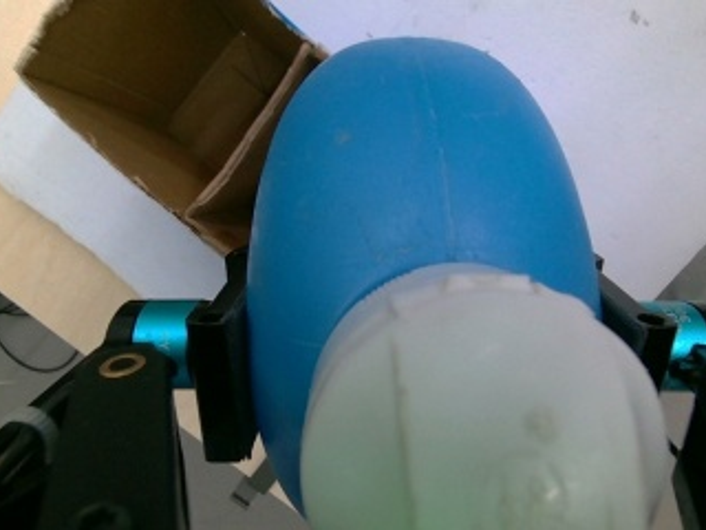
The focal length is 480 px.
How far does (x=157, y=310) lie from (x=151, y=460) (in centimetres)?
3.8

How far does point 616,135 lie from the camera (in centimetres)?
36.5

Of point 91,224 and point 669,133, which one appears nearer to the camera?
point 669,133

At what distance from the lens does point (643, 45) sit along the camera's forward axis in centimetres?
35.4

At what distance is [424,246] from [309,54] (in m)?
0.166

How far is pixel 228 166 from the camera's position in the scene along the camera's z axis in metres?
0.220

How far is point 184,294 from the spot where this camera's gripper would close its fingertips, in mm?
332

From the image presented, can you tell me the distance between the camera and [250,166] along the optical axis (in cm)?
24.5

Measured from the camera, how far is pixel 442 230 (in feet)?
0.247

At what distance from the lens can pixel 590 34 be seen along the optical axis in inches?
13.98

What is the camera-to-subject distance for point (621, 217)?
375 mm

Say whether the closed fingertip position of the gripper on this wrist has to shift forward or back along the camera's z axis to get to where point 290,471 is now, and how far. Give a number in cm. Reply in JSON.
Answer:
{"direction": "back", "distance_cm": 3.1}

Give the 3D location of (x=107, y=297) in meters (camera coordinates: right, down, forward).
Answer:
(-0.219, 0.028, 0.432)

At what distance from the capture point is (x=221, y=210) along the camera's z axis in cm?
25.8

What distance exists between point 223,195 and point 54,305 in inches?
11.50

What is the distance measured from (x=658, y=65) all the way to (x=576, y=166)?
9.5 centimetres

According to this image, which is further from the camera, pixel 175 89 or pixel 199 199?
pixel 175 89

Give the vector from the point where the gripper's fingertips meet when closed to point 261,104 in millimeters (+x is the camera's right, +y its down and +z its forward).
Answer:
(-84, -132, 262)

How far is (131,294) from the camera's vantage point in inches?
16.94

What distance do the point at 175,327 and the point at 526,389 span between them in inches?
2.40

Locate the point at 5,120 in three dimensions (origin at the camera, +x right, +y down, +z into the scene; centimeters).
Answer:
(-28.1, -11.7, 39.3)

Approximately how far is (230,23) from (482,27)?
18.7 cm

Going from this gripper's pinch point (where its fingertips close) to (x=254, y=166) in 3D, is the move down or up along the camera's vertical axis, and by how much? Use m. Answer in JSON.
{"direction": "up", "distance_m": 0.059}

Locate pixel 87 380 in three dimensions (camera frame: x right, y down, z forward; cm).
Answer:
(-3.8, 1.6, 6.8)

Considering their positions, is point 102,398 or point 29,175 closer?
point 102,398

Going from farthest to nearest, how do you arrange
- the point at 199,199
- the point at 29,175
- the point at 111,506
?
1. the point at 29,175
2. the point at 199,199
3. the point at 111,506

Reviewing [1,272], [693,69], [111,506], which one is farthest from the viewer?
[1,272]
